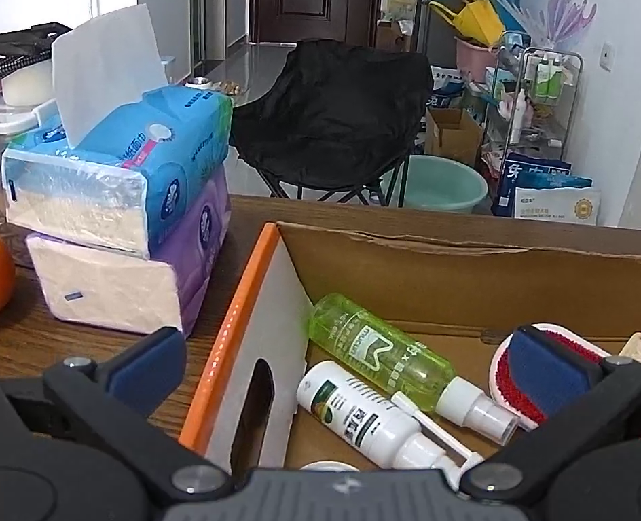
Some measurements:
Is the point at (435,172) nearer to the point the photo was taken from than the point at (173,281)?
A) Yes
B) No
B) No
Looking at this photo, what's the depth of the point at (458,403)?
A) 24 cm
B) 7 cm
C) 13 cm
A) 24 cm
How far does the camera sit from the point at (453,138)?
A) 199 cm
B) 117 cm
A) 199 cm
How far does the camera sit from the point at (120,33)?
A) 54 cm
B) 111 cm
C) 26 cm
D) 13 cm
C) 26 cm
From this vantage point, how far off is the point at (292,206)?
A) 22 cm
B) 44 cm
B) 44 cm
